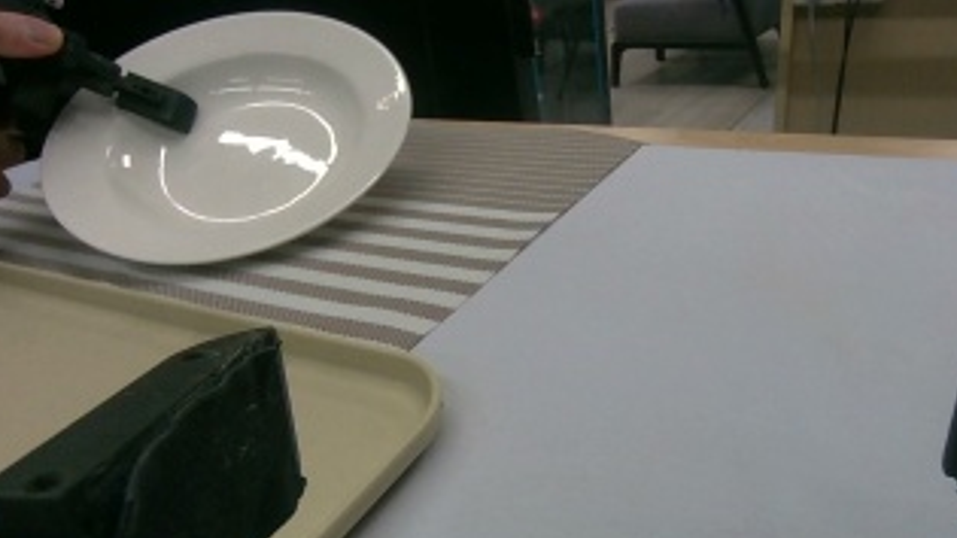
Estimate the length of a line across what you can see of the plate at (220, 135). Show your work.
Physical span ~ 21.6 cm
Opposite edges: (47, 197), (405, 78)
Span in the image = sqrt((405 - 47)**2 + (197 - 78)**2) = 377 px
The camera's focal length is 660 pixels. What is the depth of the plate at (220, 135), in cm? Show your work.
Depth = focal length * physical span / span in the image = 660 * 21.6 / 377 = 37.8 cm
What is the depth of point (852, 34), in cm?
129.2
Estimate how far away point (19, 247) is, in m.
0.412
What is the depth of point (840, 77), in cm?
134.1
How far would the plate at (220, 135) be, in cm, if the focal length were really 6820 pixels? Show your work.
Depth = focal length * physical span / span in the image = 6820 * 21.6 / 377 = 390.7 cm
